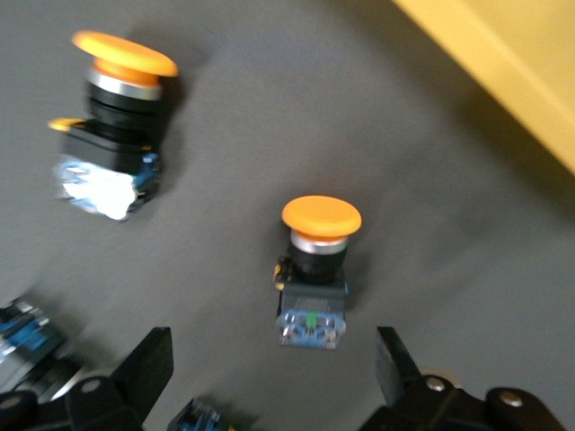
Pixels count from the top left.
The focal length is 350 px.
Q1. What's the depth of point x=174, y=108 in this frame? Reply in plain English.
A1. About 17.7 cm from the camera.

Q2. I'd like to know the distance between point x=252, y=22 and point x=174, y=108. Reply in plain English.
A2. It comes to 5.6 cm.

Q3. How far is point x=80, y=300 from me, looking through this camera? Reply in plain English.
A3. Roughly 21.3 cm.

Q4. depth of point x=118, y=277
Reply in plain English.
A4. 20.8 cm from the camera.

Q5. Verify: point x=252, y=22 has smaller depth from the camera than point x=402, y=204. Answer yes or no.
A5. Yes.

